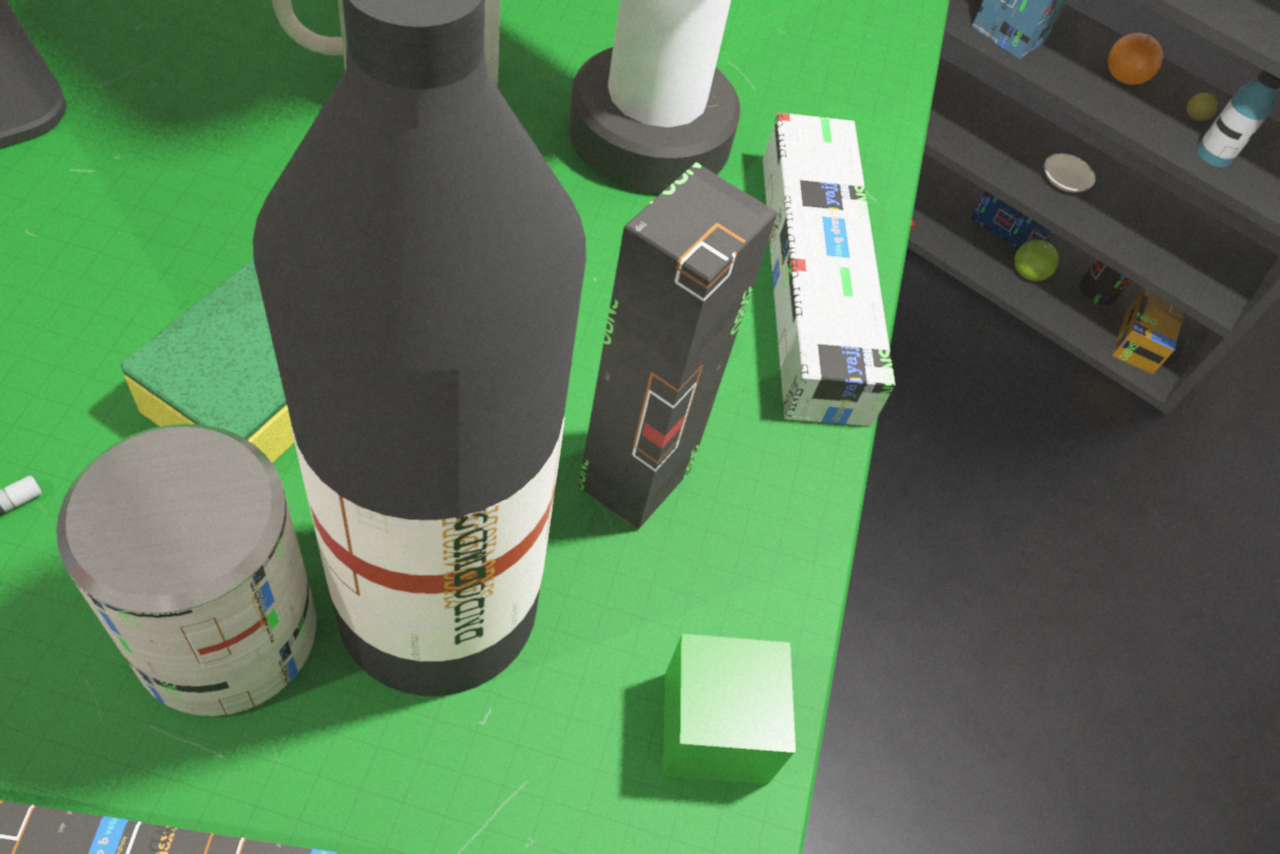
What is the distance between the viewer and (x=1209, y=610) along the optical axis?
1.532m

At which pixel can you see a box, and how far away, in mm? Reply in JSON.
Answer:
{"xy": [825, 274], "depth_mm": 576}

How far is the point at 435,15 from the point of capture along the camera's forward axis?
22.6cm

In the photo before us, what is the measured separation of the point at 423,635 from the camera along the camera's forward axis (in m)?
0.409

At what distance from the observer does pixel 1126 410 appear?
1.714 meters

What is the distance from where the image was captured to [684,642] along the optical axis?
0.444 meters

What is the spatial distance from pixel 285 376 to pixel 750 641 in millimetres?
226

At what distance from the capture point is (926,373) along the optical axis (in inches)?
66.93

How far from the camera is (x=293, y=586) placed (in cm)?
41.3

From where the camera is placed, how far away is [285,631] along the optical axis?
42.2 cm

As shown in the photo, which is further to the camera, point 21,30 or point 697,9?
point 21,30

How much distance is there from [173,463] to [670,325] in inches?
7.17

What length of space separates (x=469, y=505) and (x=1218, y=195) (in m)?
1.423

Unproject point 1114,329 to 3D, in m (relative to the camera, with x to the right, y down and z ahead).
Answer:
(0.770, -0.158, 1.785)

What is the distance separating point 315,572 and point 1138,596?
1348 millimetres

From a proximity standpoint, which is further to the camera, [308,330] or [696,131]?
[696,131]

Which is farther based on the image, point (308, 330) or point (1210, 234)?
point (1210, 234)

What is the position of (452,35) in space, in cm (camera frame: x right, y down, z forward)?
(-3.9, -8.1, 22.8)
